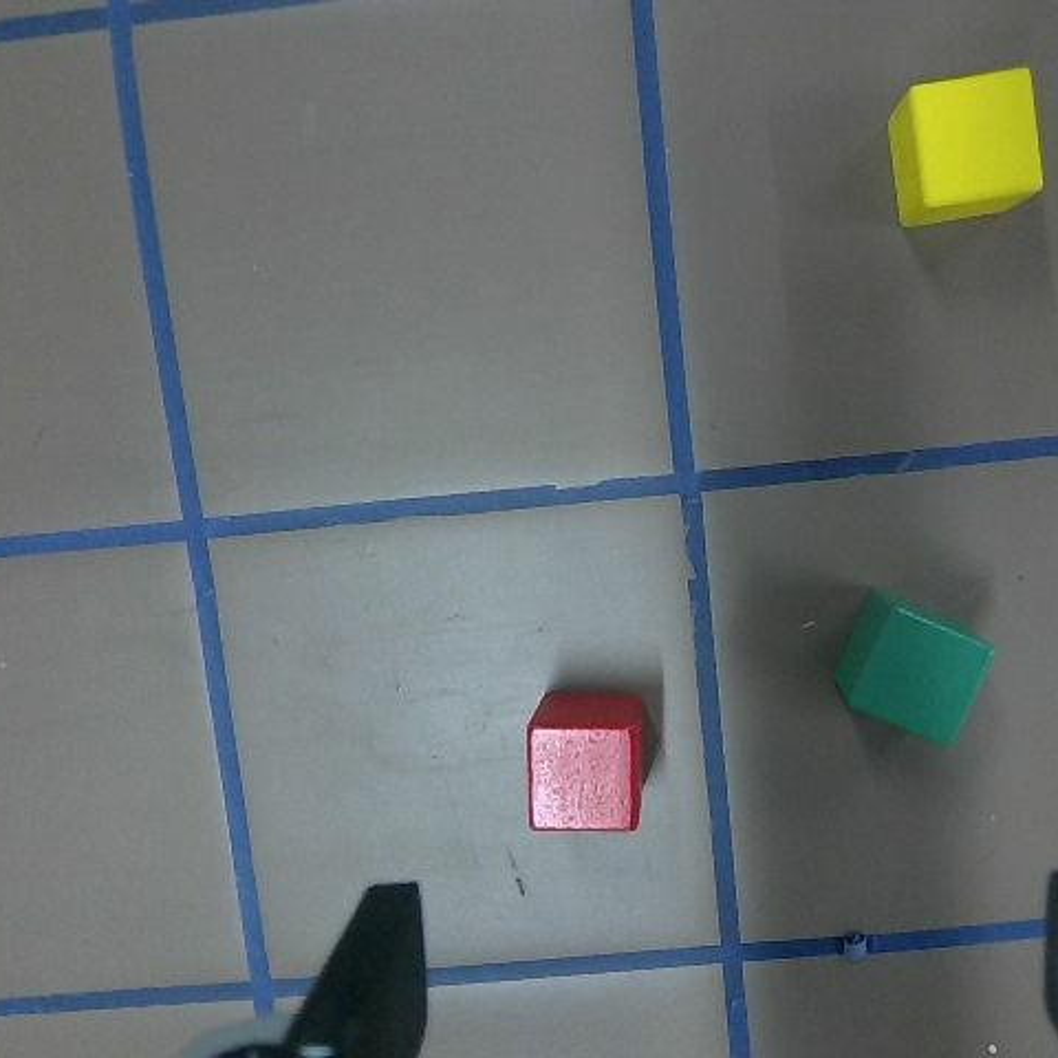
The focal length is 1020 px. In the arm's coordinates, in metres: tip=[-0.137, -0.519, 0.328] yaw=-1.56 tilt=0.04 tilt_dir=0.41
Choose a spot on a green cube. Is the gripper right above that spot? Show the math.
Green cube: pixel (913, 671)
Where the gripper would land: (691, 602)
Gap right in the picture: about 0.095 m
Gap up in the picture: about -0.025 m
Picture right, in the arm's axes = (cos(yaw), sin(yaw)) = (cos(-1.56), sin(-1.56)) = (0.011, -1.000)
Picture up, in the arm's axes = (-sin(yaw), cos(yaw)) = (1.000, 0.011)
Move = gap right * picture right + gap up * picture up = 0.095 * (0.011, -1.000) + (-0.025) * (1.000, 0.011) = (-0.024, -0.095) m
Goal = tip + move = (-0.137, -0.519) + (-0.024, -0.095) = (-0.161, -0.614) m
Length of the move = sqrt((-0.024)^2 + (-0.095)^2) = 0.098 m
Lined up (within 0.02 m)? 0.098 >= 0.02, so no
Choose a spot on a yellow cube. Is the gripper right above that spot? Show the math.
Yellow cube: pixel (966, 159)
Where the gripper would land: (691, 602)
Gap right in the picture: about 0.115 m
Gap up in the picture: about 0.189 m
Picture right, in the arm's axes = (cos(yaw), sin(yaw)) = (cos(-1.56), sin(-1.56)) = (0.011, -1.000)
Picture up, in the arm's axes = (-sin(yaw), cos(yaw)) = (1.000, 0.011)
Move = gap right * picture right + gap up * picture up = 0.115 * (0.011, -1.000) + 0.189 * (1.000, 0.011) = (0.190, -0.113) m
Goal = tip + move = (-0.137, -0.519) + (0.190, -0.113) = (0.053, -0.632) m
Length of the move = sqrt(0.190^2 + (-0.113)^2) = 0.221 m
Lined up (within 0.02 m)? 0.221 >= 0.02, so no
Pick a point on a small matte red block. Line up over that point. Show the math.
Small matte red block: pixel (585, 737)
Where the gripper would land: (691, 602)
Gap right in the picture: about -0.049 m
Gap up in the picture: about -0.052 m
Picture right, in the arm's axes = (cos(yaw), sin(yaw)) = (cos(-1.56), sin(-1.56)) = (0.011, -1.000)
Picture up, in the arm's axes = (-sin(yaw), cos(yaw)) = (1.000, 0.011)
Move = gap right * picture right + gap up * picture up = -0.049 * (0.011, -1.000) + (-0.052) * (1.000, 0.011) = (-0.053, 0.048) m
Goal = tip + move = (-0.137, -0.519) + (-0.053, 0.048) = (-0.190, -0.471) m
Length of the move = sqrt((-0.053)^2 + 0.048^2) = 0.072 m
Lined up before moving (within 0.02 m)? 0.072 >= 0.02, so no
